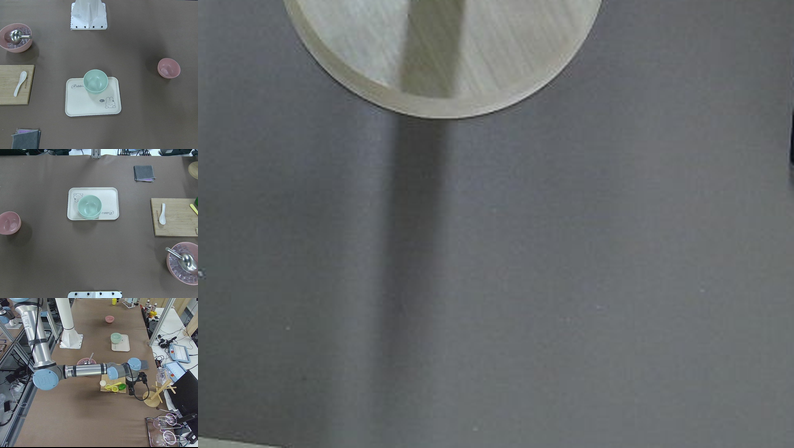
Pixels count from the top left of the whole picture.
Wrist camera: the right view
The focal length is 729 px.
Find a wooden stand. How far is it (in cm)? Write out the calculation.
Position in the image: (441, 6)
Endpoints: (290, 15), (595, 15)
Apparent size = 595 - 290 = 305 px
True size ≈ 13.9 cm
Distance = focal length * true size / apparent size = 729 * 13.9 / 305 = 33.2 cm
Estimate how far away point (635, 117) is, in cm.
33.7
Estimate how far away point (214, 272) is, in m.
0.323
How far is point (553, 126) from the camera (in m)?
0.335
